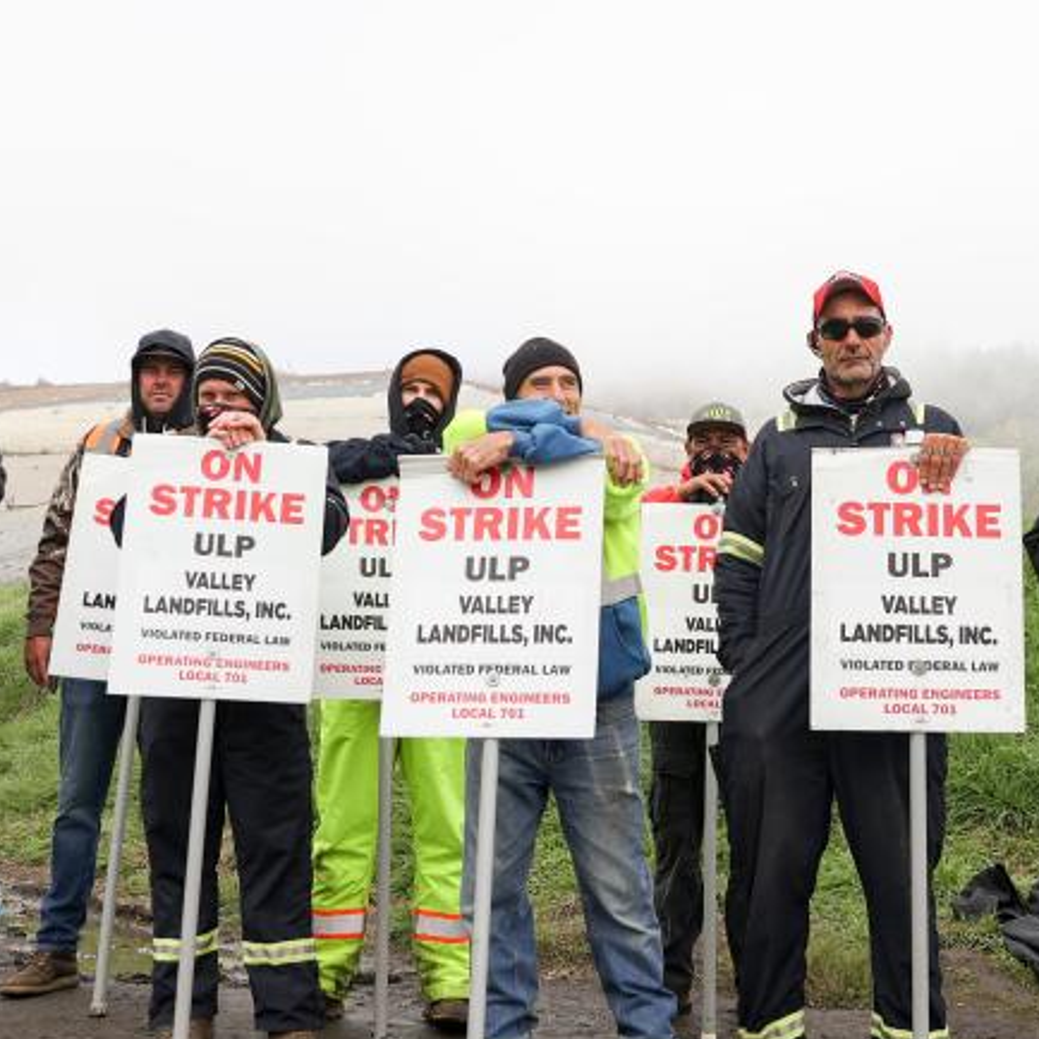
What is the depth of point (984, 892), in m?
7.656
